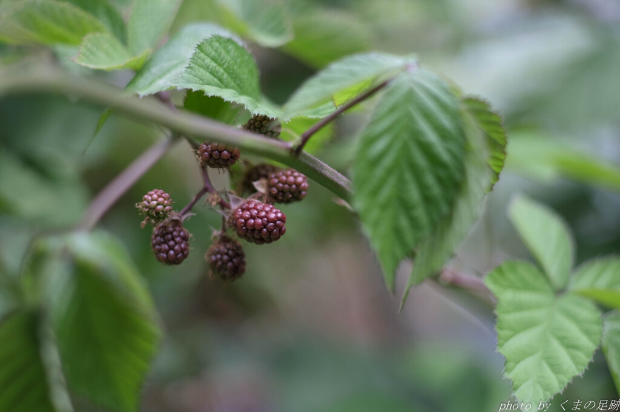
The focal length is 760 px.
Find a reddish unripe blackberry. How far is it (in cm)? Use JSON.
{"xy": [258, 222], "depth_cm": 20.3}
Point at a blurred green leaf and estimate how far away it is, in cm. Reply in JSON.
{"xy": [416, 161], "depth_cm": 18.5}
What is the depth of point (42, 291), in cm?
29.3
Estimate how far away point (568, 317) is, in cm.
23.7
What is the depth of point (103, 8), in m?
0.255
